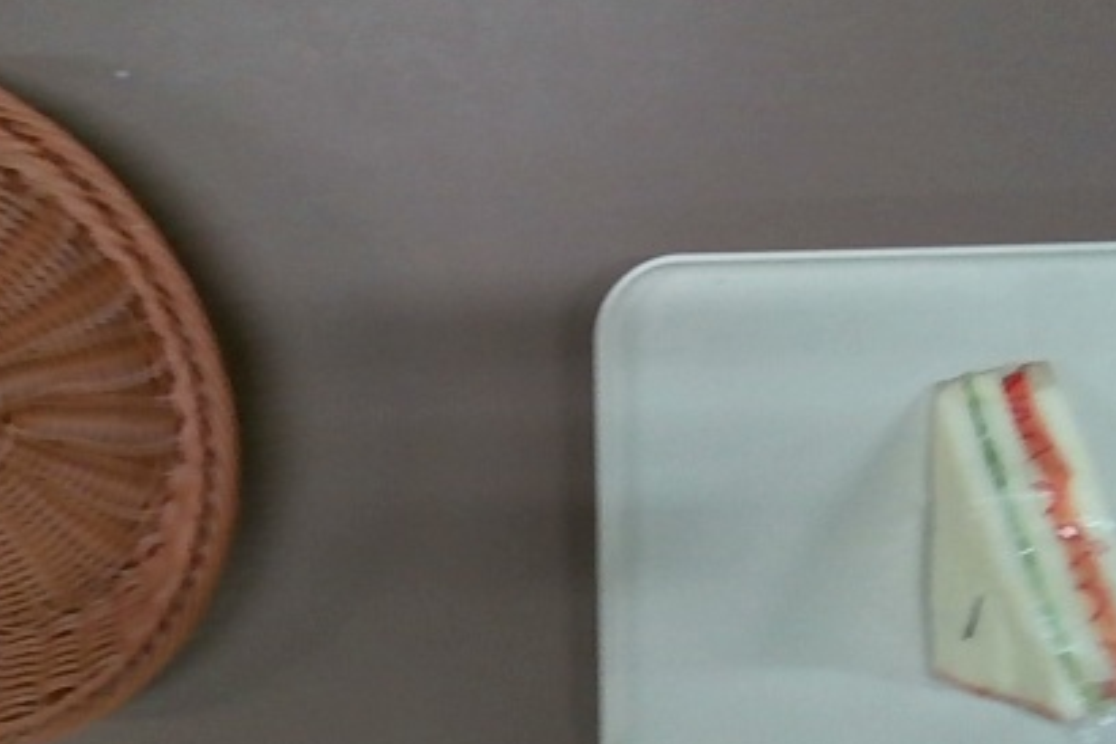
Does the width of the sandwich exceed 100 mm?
No

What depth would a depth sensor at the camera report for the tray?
Roughly 489 mm.

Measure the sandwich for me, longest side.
Around 146 mm, longest side.

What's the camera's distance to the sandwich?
Maybe 411 mm.

